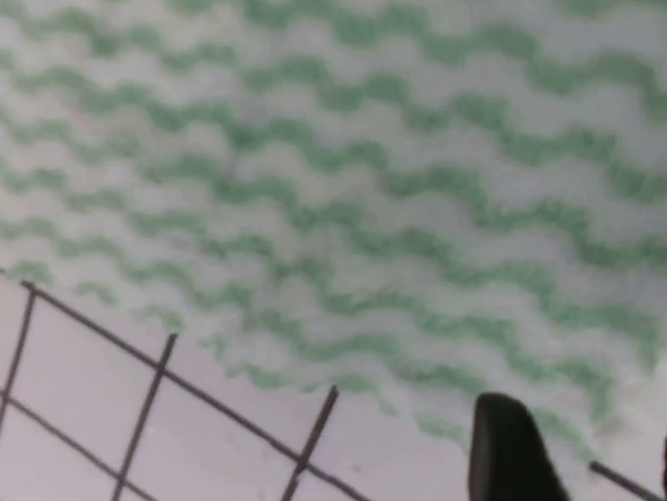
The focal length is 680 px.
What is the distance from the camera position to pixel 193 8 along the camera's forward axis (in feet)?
0.552

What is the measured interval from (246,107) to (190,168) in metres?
0.022

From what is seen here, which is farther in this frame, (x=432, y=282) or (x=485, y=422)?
(x=432, y=282)

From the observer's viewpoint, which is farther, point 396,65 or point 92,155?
point 92,155

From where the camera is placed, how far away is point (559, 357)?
0.150 m

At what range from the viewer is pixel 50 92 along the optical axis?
188 millimetres

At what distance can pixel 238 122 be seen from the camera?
0.553 ft

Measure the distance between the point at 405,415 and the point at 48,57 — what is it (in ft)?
0.437

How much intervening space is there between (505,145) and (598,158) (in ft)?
0.060

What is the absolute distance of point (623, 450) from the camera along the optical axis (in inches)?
5.83

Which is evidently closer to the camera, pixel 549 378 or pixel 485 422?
pixel 485 422

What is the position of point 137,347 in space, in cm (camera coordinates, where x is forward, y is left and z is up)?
(19.2, 5.5, -2.7)

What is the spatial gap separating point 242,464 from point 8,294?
8.8 cm

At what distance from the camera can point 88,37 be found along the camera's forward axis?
18.1cm

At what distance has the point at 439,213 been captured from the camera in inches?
6.06

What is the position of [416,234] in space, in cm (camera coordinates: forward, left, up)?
(15.7, -1.9, 0.4)

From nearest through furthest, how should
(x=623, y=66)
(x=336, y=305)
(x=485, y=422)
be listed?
(x=485, y=422) < (x=623, y=66) < (x=336, y=305)

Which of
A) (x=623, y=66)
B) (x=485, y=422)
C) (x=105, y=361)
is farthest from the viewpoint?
(x=105, y=361)

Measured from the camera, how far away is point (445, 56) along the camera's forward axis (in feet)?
0.485

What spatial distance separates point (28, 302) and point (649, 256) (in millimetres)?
167

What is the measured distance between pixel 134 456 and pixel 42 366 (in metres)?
0.039

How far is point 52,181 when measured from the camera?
193 mm

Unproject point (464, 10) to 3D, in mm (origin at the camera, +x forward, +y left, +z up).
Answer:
(145, -27, 50)
